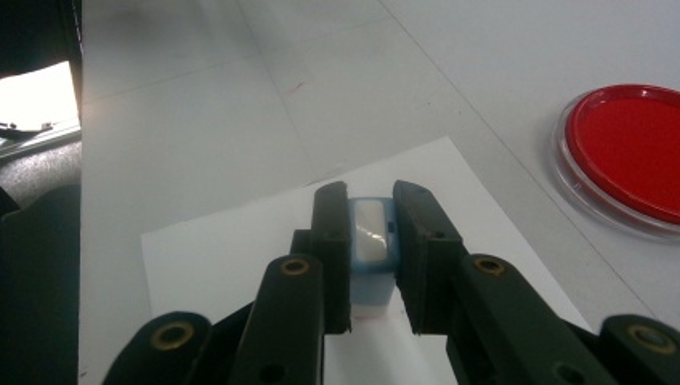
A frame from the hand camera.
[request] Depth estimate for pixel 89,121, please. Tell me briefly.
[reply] The distance from the camera to pixel 89,121 is 192 mm.
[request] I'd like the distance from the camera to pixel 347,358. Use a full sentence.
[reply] As far as I can tell, pixel 347,358 is 124 mm from the camera.
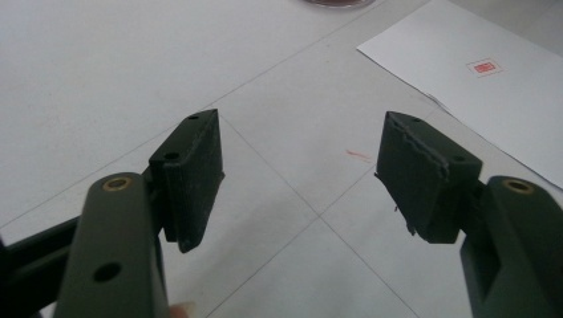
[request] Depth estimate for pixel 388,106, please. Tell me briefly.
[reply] The distance from the camera to pixel 388,106 is 176 mm.
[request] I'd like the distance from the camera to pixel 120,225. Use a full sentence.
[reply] As far as I can tell, pixel 120,225 is 63 mm from the camera.
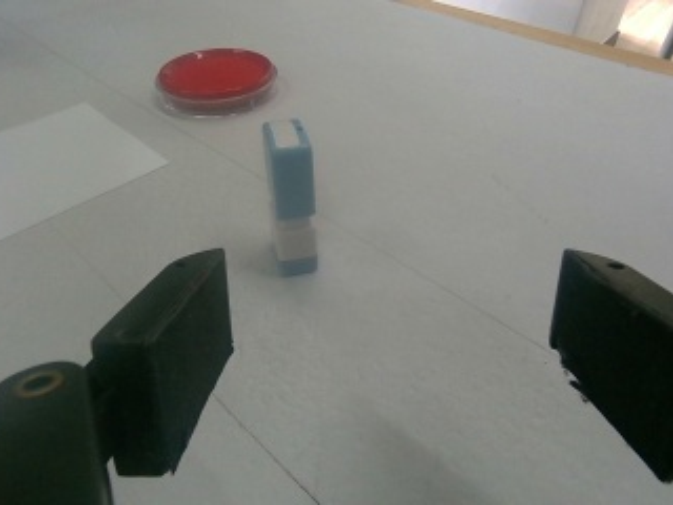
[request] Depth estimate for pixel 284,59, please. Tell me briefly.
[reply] The distance from the camera to pixel 284,59 is 361 mm.
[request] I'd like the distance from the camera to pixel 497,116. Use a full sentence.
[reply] As far as I can tell, pixel 497,116 is 292 mm from the camera.
